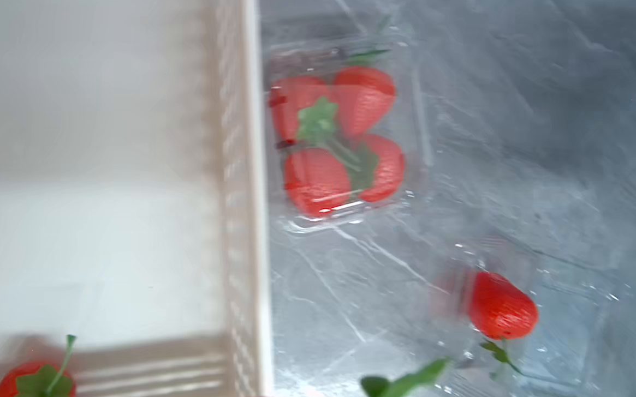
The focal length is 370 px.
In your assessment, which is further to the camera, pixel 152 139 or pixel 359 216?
pixel 359 216

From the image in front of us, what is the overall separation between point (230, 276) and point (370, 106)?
0.130 metres

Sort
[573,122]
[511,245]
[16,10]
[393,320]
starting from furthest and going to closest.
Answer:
[573,122] → [511,245] → [393,320] → [16,10]

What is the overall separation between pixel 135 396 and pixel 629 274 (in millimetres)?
389

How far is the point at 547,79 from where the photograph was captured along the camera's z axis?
31.9cm

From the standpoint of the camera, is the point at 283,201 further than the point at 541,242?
No

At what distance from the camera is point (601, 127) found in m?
0.336

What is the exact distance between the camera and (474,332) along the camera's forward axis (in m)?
0.286

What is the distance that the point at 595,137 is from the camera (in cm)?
33.4

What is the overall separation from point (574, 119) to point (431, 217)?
0.145 metres

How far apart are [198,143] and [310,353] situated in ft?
0.485

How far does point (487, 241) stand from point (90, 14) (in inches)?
11.93

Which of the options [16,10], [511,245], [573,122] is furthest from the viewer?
[573,122]

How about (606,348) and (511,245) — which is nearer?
(511,245)

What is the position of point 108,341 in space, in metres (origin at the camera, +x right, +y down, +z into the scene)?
(-0.125, 0.080, 0.197)

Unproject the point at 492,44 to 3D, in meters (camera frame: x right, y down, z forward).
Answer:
(0.125, -0.105, 0.303)

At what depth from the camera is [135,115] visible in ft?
0.689

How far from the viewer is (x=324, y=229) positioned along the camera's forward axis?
249 mm

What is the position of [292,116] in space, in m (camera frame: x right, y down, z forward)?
(-0.017, -0.046, 0.226)

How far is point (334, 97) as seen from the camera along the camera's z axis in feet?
0.756

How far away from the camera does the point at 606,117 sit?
0.338m

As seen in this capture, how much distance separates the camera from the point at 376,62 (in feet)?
0.883

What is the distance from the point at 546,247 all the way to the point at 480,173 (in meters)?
0.079
